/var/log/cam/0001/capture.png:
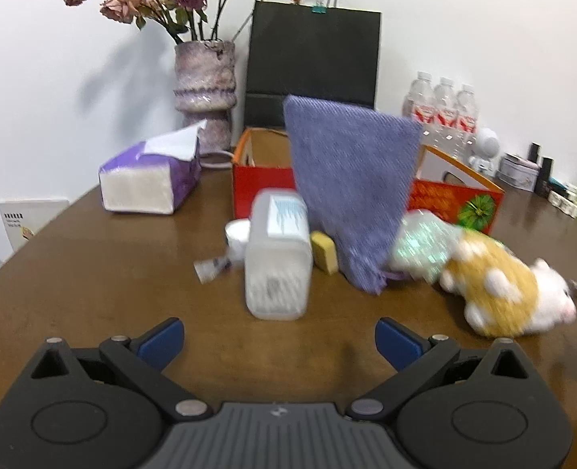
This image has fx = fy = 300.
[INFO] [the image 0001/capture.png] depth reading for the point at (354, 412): 57 mm
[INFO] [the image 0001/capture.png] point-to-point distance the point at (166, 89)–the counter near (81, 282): 568 mm
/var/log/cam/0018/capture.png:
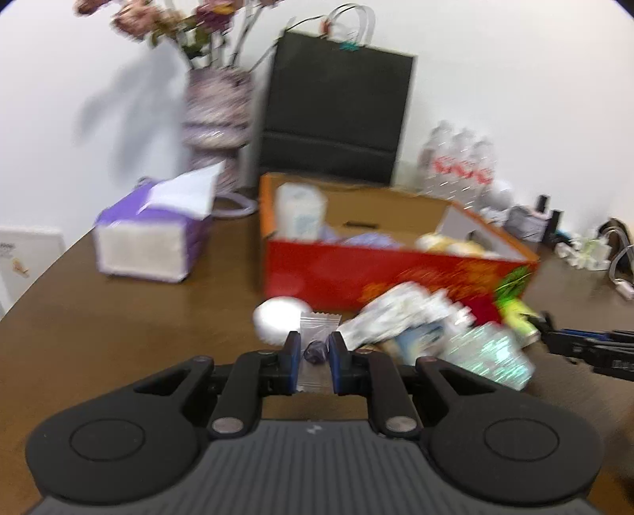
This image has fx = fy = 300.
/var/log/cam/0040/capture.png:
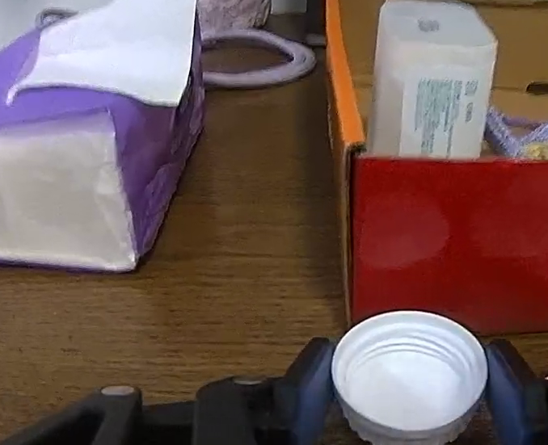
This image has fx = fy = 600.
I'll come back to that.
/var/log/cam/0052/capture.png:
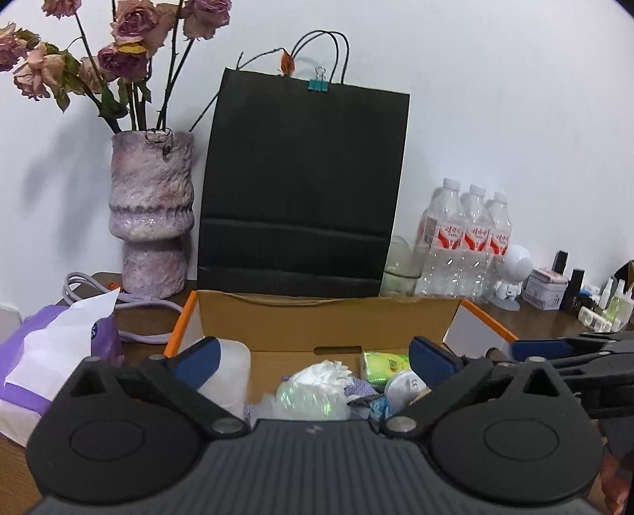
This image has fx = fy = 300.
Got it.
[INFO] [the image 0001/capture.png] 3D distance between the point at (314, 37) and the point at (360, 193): 449 mm
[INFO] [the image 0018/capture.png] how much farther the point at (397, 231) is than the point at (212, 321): 258 mm
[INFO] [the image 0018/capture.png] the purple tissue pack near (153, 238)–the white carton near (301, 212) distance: 142 mm
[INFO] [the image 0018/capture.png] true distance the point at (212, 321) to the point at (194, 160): 374 mm
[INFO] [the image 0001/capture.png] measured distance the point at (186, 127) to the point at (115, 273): 429 mm
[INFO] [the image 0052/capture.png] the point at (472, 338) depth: 320 mm
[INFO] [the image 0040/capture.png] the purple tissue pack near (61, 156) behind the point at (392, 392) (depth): 70 mm
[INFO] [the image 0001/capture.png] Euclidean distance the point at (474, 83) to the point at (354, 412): 826 mm
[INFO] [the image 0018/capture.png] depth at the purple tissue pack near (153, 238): 241 mm
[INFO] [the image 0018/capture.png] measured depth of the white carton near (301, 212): 275 mm
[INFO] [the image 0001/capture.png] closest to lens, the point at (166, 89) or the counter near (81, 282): the counter near (81, 282)
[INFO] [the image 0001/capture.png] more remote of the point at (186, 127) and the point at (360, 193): the point at (186, 127)
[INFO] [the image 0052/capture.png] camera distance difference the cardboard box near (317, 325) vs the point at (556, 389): 258 mm
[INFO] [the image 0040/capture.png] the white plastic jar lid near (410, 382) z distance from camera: 132 mm
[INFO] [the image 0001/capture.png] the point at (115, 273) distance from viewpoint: 233 mm
